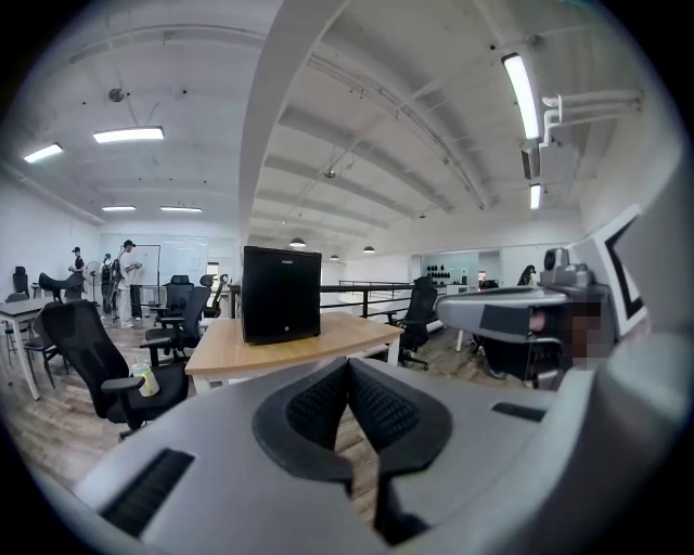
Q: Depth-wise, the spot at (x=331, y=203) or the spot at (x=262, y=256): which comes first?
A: the spot at (x=262, y=256)
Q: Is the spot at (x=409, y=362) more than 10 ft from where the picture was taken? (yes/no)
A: no
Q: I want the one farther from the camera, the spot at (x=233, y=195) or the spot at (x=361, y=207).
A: the spot at (x=361, y=207)
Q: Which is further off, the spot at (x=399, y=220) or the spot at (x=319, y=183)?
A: the spot at (x=399, y=220)
